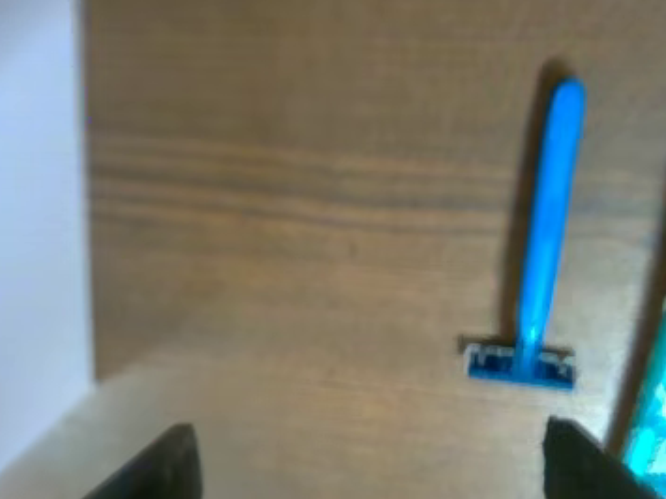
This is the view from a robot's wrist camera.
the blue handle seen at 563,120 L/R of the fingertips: Right
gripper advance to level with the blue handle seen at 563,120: 123 mm
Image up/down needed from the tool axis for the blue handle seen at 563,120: Up
